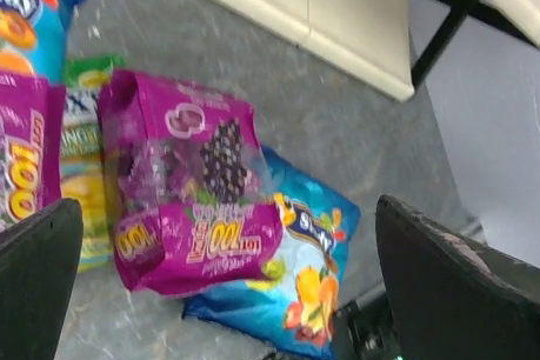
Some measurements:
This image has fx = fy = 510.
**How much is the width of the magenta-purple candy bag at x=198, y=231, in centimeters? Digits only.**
13.1

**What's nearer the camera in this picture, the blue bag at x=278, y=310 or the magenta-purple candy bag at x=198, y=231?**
magenta-purple candy bag

